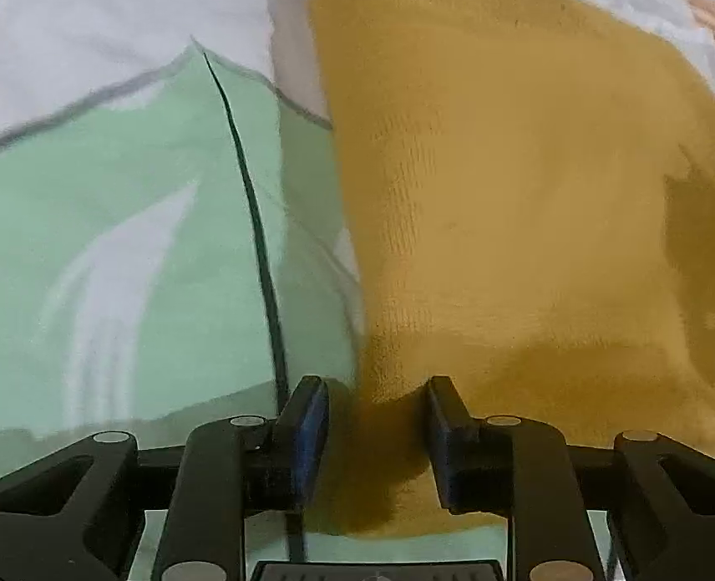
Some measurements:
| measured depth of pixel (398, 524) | 13.9cm. |
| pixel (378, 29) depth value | 19.5cm. |
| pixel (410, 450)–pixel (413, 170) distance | 7.9cm. |
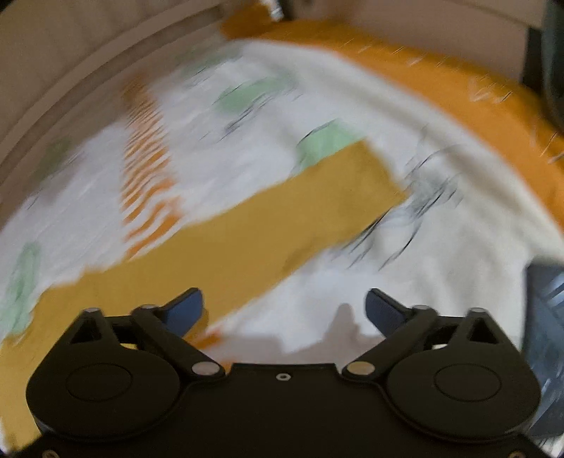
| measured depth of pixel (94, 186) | 34.6cm. |
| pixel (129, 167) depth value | 32.9cm. |
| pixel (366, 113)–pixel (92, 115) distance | 84.2cm. |
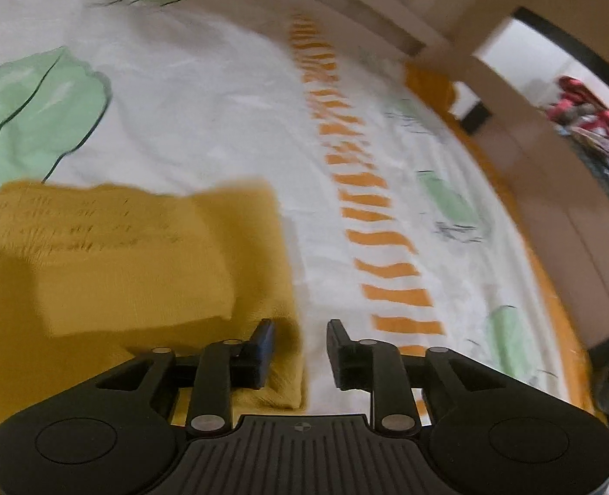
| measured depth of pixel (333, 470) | 4.8cm. |
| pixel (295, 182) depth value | 32.7cm. |
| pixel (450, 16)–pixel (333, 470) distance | 126.1cm. |
